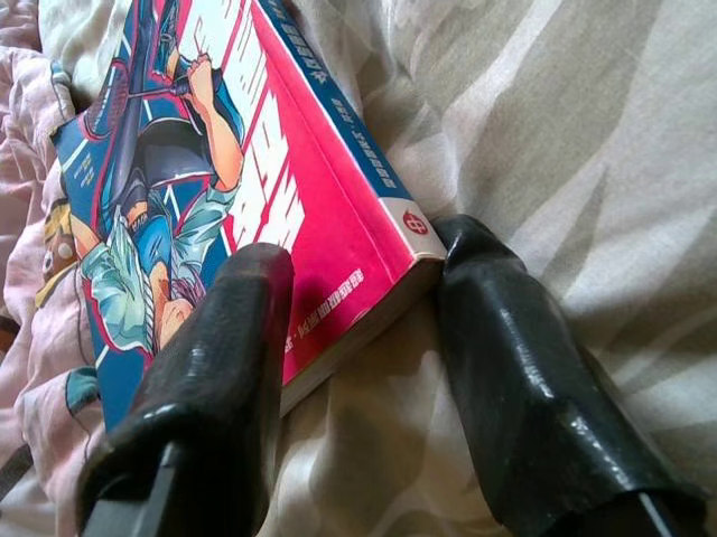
Find which of the book @ column 225, row 190 and pixel column 546, row 79 lies farther from the camera.
the book @ column 225, row 190

Quick one: pixel column 689, row 28 nearer the lens than pixel column 450, row 462?
yes

Does pixel column 406, row 181 fall at a range of less than 190 mm from the camera?
yes

Not the pixel distance, the real one: how far is pixel column 156, row 297 from the book @ column 225, row 190?
~52 mm

What's the range from the camera to pixel column 356, row 344?
~97 mm

